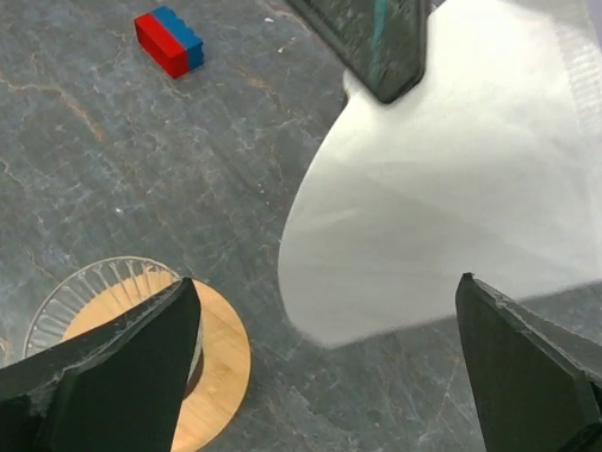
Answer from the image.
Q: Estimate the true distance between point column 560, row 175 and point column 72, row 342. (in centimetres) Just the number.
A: 11.8
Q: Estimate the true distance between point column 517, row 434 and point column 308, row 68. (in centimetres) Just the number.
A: 52.8
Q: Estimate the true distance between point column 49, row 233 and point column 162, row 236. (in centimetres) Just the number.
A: 9.6
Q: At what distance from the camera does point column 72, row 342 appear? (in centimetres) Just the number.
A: 9.8
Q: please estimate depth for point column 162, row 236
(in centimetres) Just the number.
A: 47.2
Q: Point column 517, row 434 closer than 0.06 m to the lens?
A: No.
